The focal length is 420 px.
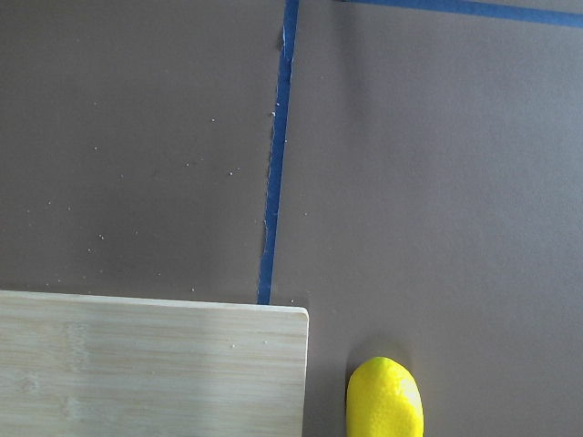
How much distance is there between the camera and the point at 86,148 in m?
0.324

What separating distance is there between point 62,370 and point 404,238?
0.279m

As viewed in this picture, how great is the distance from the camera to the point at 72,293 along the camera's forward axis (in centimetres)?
32.8

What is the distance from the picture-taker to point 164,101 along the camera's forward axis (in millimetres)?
323

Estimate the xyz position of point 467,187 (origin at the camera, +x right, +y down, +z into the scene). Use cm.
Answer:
(13.8, -2.3, 33.0)

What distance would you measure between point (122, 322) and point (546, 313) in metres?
0.331

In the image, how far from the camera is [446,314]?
33.3cm

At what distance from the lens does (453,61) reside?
32.6 cm

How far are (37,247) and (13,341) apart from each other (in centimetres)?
7.2

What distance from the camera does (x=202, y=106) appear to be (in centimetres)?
32.4

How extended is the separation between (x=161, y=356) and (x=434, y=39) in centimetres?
32.0

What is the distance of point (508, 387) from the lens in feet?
1.103

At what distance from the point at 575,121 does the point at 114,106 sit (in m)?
0.360

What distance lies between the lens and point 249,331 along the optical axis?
31.9cm

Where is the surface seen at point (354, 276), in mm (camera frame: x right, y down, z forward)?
(50, 47, 330)

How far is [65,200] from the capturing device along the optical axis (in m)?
0.325

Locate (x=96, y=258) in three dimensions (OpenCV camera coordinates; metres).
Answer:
(-0.152, 0.032, 0.327)

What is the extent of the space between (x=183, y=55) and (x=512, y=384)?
0.367m
